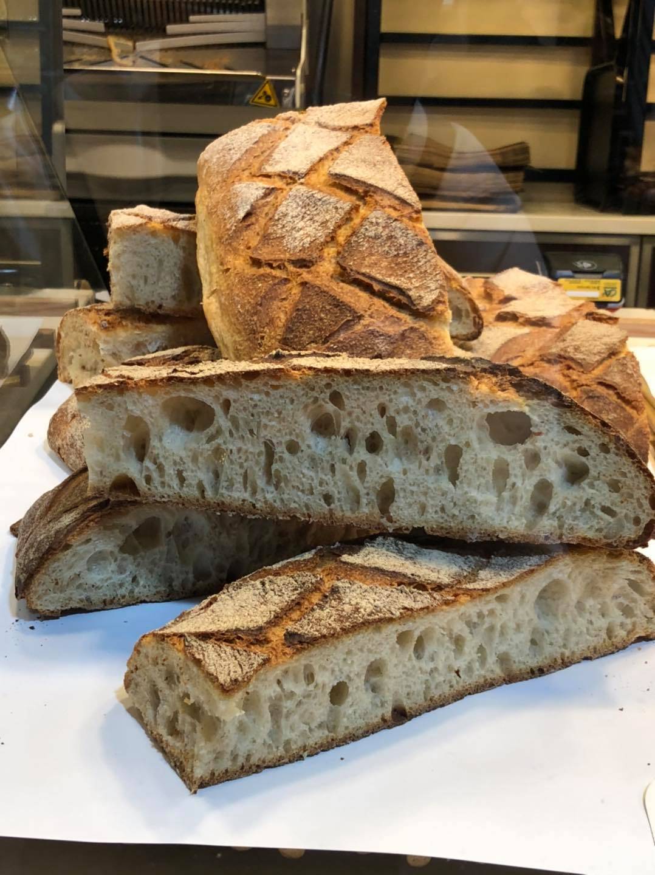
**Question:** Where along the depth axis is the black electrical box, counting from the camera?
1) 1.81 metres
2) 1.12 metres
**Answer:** 1) 1.81 metres

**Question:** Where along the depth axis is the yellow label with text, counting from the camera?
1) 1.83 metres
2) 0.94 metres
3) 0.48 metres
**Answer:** 1) 1.83 metres

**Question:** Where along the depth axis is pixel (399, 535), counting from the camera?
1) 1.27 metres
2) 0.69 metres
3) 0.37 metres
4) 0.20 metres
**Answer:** 1) 1.27 metres

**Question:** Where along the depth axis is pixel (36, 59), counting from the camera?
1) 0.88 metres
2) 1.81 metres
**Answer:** 2) 1.81 metres

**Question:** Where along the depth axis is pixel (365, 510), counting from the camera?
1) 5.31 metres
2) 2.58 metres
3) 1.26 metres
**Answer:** 3) 1.26 metres

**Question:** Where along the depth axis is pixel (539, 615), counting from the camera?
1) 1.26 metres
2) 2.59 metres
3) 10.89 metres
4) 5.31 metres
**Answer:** 1) 1.26 metres

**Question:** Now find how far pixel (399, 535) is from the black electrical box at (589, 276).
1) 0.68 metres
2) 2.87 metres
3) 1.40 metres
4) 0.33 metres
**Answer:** 1) 0.68 metres

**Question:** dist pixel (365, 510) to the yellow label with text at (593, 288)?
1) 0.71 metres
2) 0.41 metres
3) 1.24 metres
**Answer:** 1) 0.71 metres

